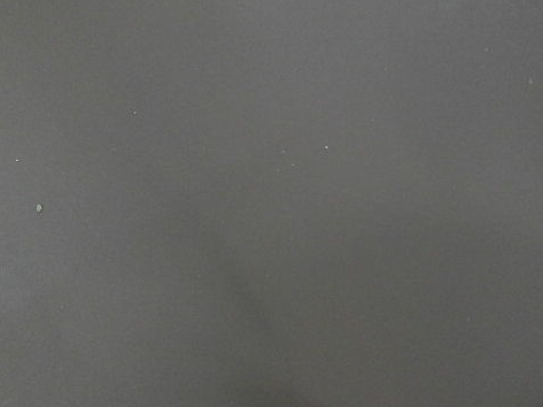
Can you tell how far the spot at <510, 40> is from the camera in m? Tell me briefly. About 0.283 m.
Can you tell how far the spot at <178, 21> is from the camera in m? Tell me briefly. About 0.331 m.
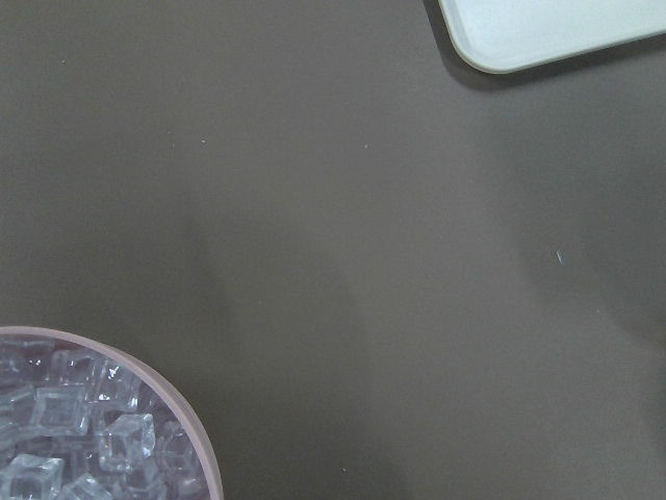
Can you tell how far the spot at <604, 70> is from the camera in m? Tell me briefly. About 0.346 m.
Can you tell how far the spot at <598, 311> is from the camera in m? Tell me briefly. About 0.325 m.
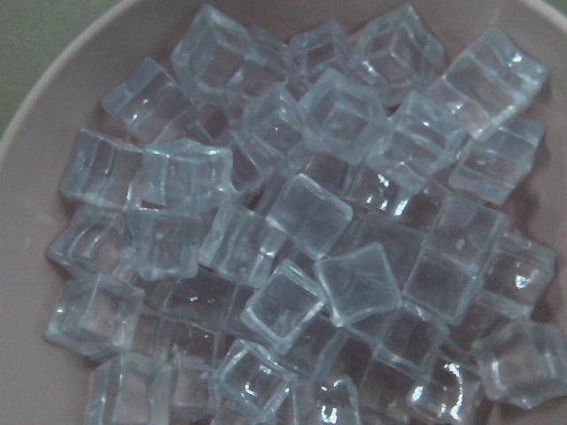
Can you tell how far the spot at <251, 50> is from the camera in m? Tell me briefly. About 0.135 m.
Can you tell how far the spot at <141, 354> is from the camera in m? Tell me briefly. About 0.143 m.
